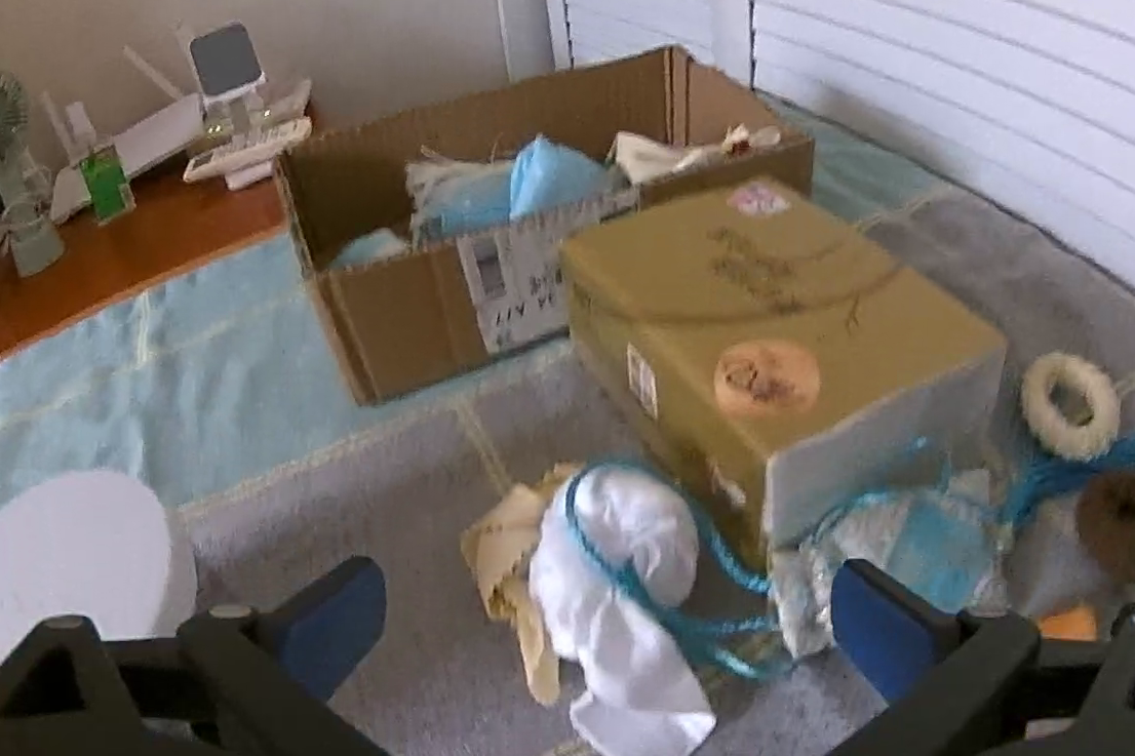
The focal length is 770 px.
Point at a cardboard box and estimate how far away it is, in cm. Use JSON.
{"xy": [780, 361], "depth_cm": 21.2}
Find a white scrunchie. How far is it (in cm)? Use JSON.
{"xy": [1070, 440], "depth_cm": 23.8}
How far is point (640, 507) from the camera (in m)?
0.20
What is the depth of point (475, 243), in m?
0.28
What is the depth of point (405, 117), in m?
0.37
